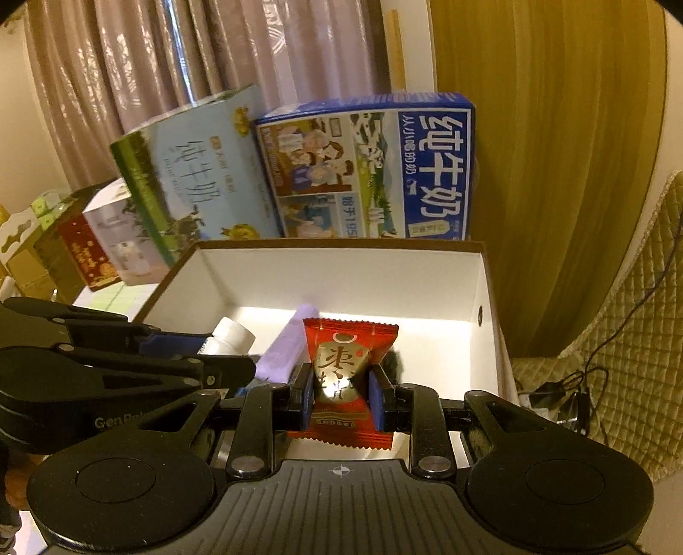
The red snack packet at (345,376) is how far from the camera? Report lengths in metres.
approximately 0.13 m

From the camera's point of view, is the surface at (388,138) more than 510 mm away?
nope

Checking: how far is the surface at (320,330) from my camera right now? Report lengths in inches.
approximately 6 in

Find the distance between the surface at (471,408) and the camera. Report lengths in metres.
approximately 0.08 m

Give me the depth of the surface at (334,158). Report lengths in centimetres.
approximately 39 cm

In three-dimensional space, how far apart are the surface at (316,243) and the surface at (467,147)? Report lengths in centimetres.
approximately 22 cm

